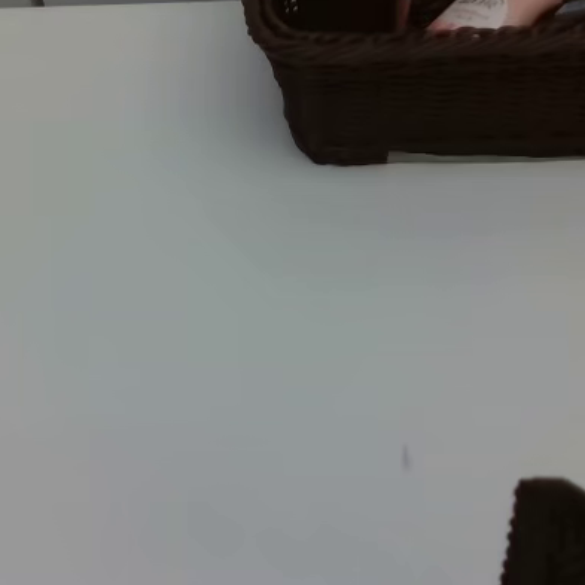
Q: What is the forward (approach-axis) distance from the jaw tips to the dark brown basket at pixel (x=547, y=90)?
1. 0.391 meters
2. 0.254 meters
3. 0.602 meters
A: 1
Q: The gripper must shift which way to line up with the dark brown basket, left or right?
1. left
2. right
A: 2
